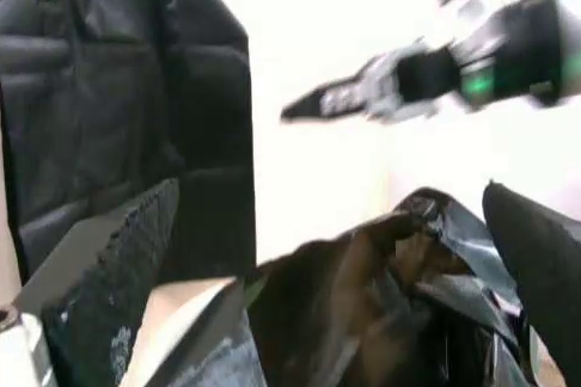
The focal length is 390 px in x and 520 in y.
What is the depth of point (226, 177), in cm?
51.9
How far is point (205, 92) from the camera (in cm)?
49.0
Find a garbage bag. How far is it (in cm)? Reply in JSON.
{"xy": [123, 56], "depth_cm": 43.9}
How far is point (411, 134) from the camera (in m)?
0.880
